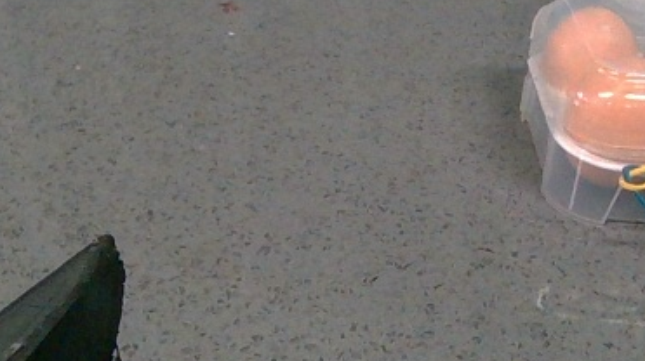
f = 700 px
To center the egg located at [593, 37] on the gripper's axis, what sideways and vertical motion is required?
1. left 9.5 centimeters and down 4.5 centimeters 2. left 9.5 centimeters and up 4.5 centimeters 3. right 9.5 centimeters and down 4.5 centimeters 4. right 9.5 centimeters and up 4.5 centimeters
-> 3
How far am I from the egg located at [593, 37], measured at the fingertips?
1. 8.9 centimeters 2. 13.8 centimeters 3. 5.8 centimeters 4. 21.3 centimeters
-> 4
